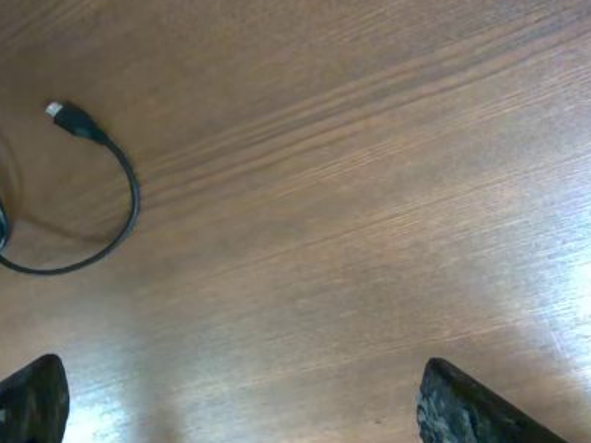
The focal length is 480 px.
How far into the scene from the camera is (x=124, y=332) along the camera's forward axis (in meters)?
0.423

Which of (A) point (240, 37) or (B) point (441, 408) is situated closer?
(B) point (441, 408)

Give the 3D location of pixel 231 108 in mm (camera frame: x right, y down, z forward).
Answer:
(-50, -86, 361)

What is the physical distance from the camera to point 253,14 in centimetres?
34.2

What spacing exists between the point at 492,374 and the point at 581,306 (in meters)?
0.081

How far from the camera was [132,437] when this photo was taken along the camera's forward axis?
1.483 ft

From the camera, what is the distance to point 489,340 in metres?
0.382

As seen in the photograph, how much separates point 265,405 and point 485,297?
8.01 inches

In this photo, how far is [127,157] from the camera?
0.381m

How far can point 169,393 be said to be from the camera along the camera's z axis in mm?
434

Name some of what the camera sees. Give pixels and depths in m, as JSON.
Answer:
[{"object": "plug", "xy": [68, 114], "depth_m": 0.367}]

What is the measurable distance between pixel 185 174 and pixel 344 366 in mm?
205

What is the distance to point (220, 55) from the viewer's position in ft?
1.156

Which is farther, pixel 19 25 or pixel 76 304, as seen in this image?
pixel 76 304

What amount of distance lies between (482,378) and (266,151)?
0.799 feet

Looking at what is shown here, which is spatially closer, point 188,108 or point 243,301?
point 188,108

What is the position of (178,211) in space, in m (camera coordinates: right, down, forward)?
(-0.097, -0.008, 0.387)

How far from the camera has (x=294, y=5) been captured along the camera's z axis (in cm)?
33.8
